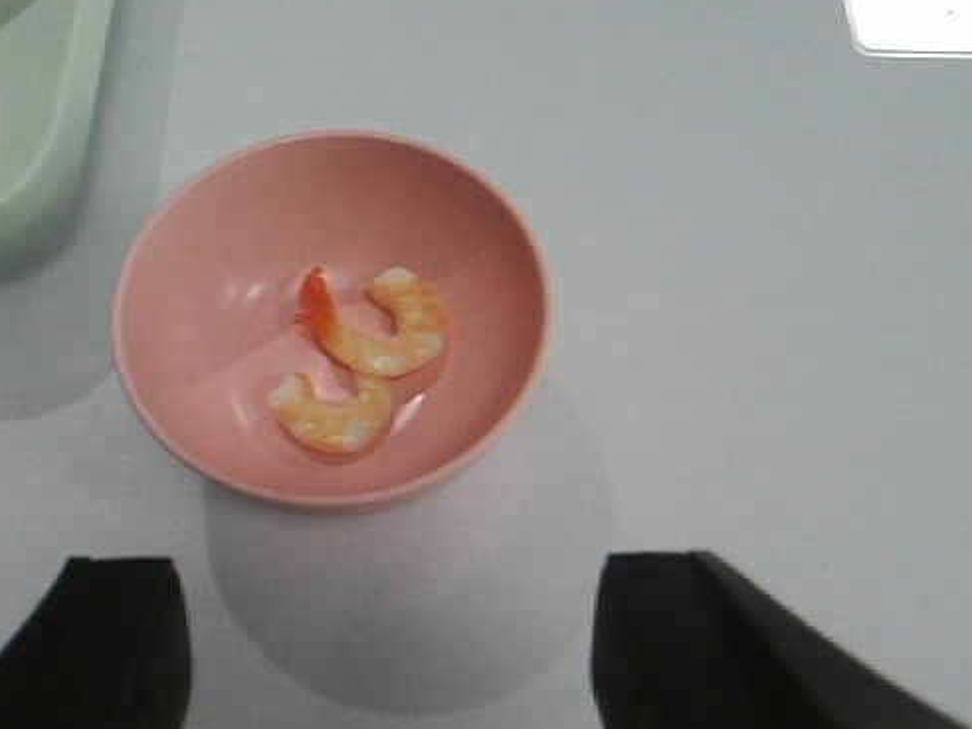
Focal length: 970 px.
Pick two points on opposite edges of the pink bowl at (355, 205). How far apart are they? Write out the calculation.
True size ≈ 13.1 cm
Edges: (115, 321), (547, 321)
Size in the image = 547 − 115 = 432 px
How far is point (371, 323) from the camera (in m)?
0.34
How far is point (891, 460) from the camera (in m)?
0.33
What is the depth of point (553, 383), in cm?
34.5
